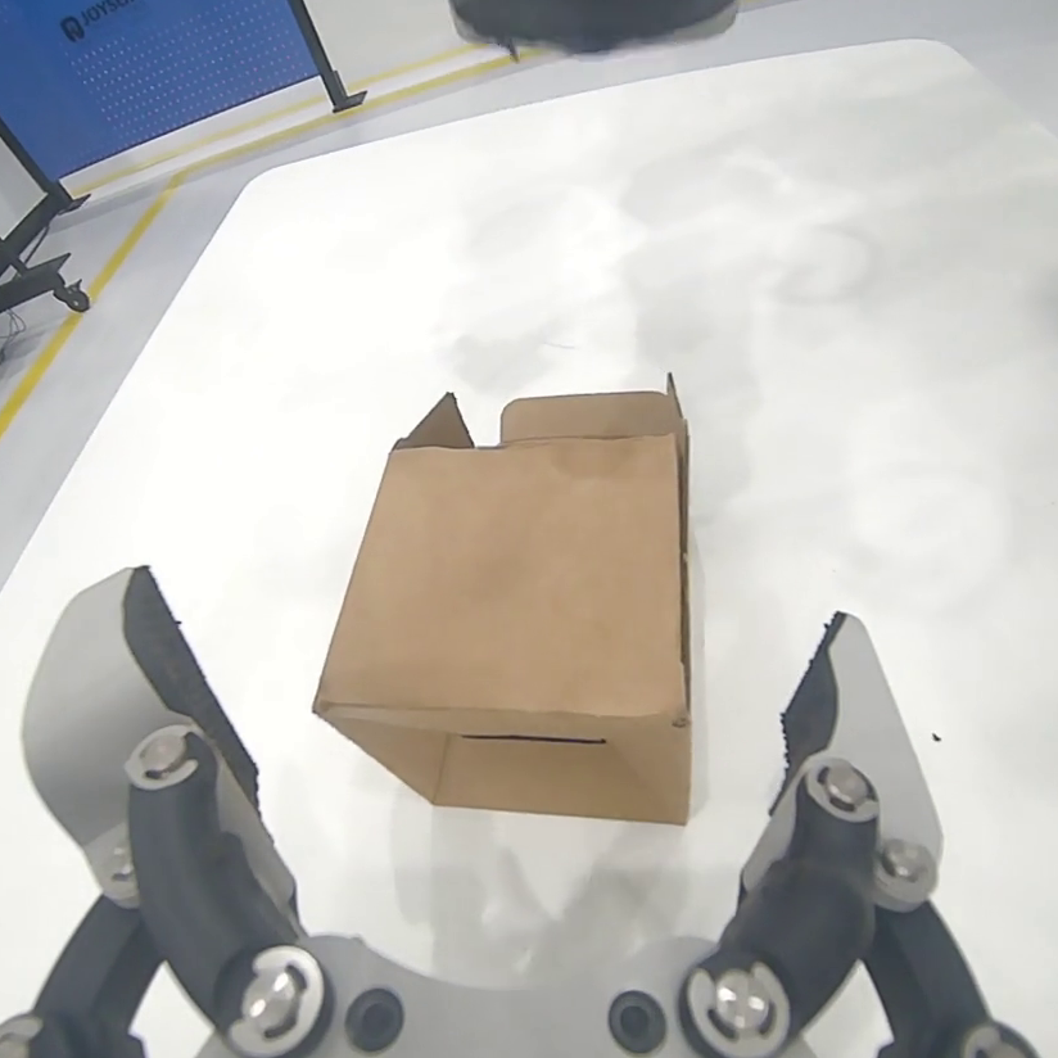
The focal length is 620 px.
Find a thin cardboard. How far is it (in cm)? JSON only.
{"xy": [507, 655], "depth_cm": 13.0}
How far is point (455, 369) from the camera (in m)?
0.327
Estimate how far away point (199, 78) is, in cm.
247.7
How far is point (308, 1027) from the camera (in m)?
0.055
